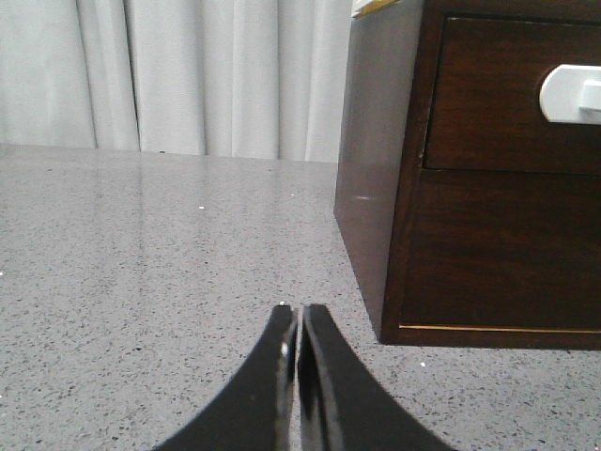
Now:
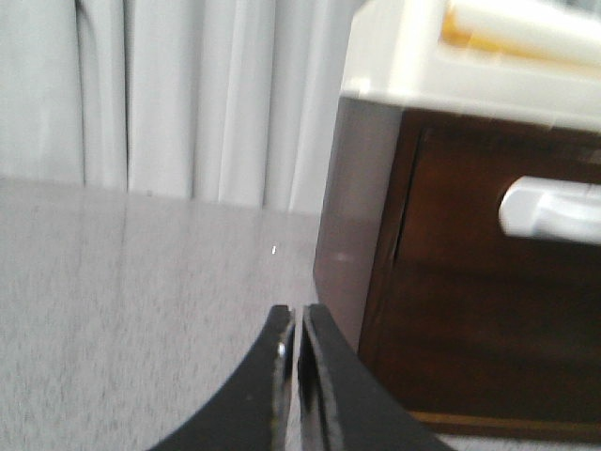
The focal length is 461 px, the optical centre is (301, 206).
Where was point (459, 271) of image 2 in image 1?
[496, 170]
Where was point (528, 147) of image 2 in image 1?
[568, 20]
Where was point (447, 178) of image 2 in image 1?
[479, 64]
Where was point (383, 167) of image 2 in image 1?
[406, 62]
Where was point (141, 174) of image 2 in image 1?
[152, 133]
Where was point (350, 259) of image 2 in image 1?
[375, 178]
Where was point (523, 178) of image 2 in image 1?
[566, 57]
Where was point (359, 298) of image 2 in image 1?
[387, 212]
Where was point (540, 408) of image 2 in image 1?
[589, 315]
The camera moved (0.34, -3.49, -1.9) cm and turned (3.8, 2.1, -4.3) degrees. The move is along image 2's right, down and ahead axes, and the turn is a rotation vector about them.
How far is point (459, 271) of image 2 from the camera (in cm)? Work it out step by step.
Same point in image 1: (496, 170)
Lens distortion: small
With the camera's turn undone = (496, 170) rotated by (-3.8, -2.1, 4.3) degrees = (477, 215)
Shift in y = 215 - 271 = -56 px
Pixels from centre = 215 - 206 = 9 px
Depth = (focal length · move down - pixels from centre · move ahead) / shift = (461 · (-3.49) - 9 · (-1.9)) / (-56) = (-1608.89 - (-17.1)) / (-56) = -1591.79 / (-56) = 28.4 cm
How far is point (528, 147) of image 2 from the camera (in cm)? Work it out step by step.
Same point in image 1: (568, 20)
Lens distortion: small
With the camera's turn undone = (568, 20) rotated by (-3.8, -2.1, 4.3) degrees = (552, 77)
Shift in y = 77 - 147 = -70 px
Pixels from centre = 77 - 206 = -129 px
Depth = (focal length · move down - pixels from centre · move ahead) / shift = (461 · (-3.49) - (-129) · (-1.9)) / (-70) = (-1608.89 - 245.1) / (-70) = -1853.99 / (-70) = 26.5 cm
